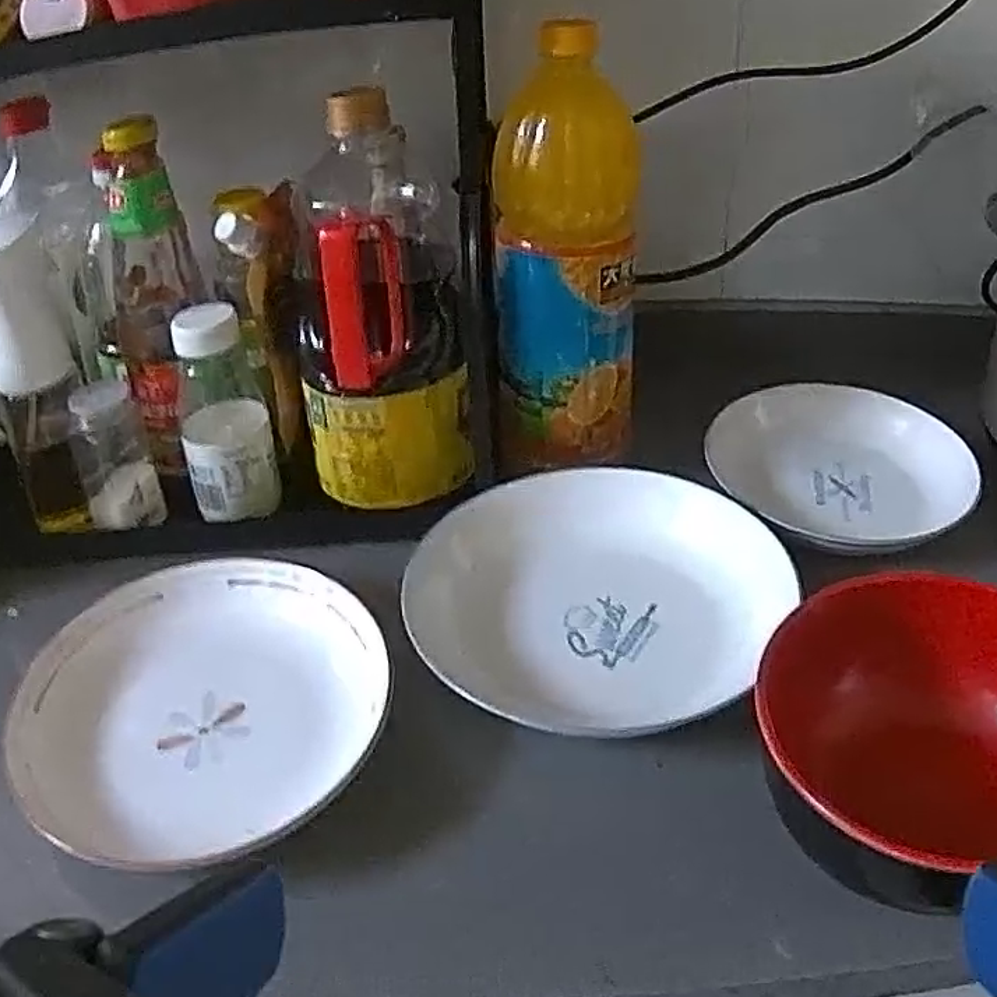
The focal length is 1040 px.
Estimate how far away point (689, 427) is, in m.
0.72
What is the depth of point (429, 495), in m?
0.61
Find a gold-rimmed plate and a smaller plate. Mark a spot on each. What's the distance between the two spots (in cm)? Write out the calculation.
Gold-rimmed plate: at (198, 712), depth ≈ 50.7 cm
Smaller plate: at (841, 465), depth ≈ 69.0 cm
Gap across the image ≈ 39.9 cm
Depth gap = 69.0 − 50.7 = 18.3 cm
Distance = √(gap across the image² + depth gap²) = √(39.9² + 18.3²) = 43.9 cm
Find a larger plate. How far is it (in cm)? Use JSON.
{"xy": [601, 601], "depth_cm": 58.2}
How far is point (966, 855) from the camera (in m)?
0.44
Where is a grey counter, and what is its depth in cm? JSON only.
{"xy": [503, 891], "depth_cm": 44.9}
